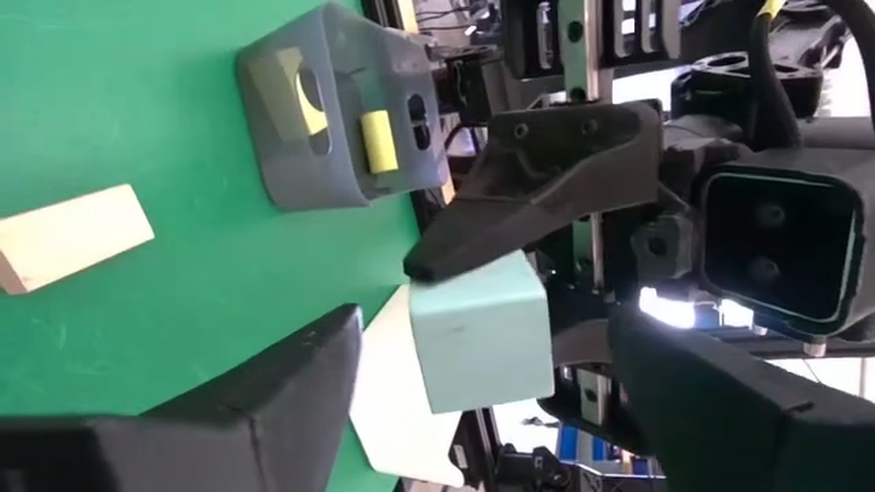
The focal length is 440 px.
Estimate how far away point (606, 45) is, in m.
0.145
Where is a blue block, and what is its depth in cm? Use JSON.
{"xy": [479, 313], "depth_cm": 10.6}
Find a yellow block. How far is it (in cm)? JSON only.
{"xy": [375, 120], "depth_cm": 45.0}
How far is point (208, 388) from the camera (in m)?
0.064
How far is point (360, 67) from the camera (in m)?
0.433
